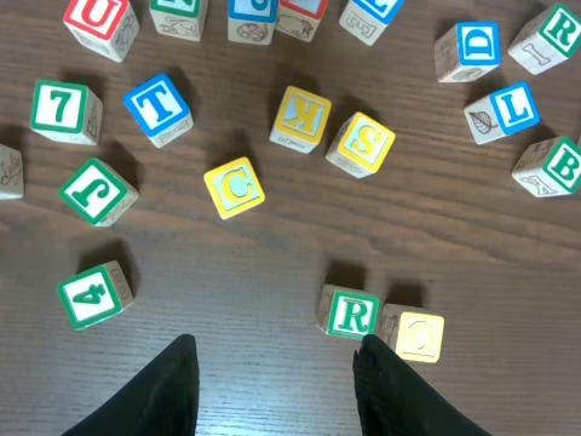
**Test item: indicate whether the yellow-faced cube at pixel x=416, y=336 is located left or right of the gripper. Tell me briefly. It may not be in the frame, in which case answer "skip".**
Should be right.

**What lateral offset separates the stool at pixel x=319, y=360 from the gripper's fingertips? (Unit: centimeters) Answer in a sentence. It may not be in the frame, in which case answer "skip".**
skip

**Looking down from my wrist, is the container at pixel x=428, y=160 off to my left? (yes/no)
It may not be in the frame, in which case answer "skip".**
skip

